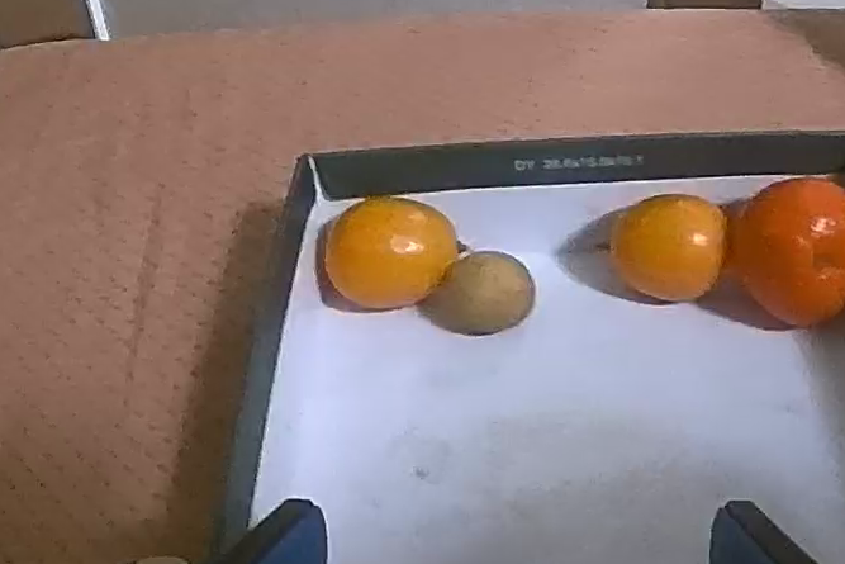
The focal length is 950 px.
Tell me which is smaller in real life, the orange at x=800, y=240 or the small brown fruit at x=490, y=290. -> The small brown fruit
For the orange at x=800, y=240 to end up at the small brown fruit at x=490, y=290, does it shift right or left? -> Left
